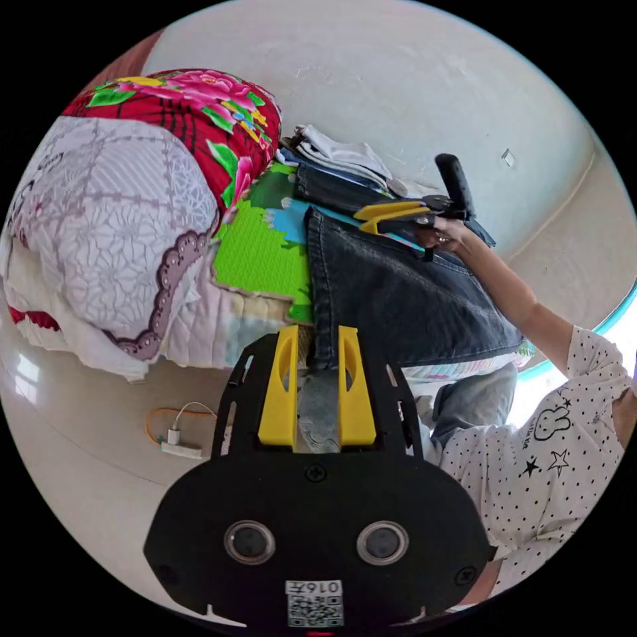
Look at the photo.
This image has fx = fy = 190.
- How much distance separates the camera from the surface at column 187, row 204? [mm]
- The surface at column 187, row 204 sits about 130 mm away.
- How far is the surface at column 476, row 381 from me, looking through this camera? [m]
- Roughly 0.621 m from the viewpoint.
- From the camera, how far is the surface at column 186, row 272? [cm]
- Around 15.7 cm.
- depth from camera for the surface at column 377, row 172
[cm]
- 54.3 cm or so.
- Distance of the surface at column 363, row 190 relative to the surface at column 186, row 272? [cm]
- About 61.2 cm.
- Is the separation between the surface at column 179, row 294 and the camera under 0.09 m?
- no
